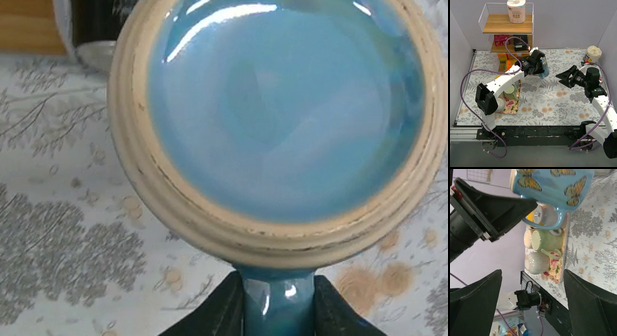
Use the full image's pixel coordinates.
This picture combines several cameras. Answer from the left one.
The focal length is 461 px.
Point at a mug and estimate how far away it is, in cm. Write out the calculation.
Position in the image: (281, 83)
Endpoints: (162, 223), (445, 69)
Span in pixels = sqrt((445 - 162)^2 + (223 - 69)^2) = 322 px
Physical span: about 7.5 cm
Distance from the camera = focal length * physical span / span in pixels = 461 * 7.5 / 322 = 10.7 cm
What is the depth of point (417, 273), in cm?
41.0
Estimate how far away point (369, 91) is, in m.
0.106
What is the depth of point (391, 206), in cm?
10.4
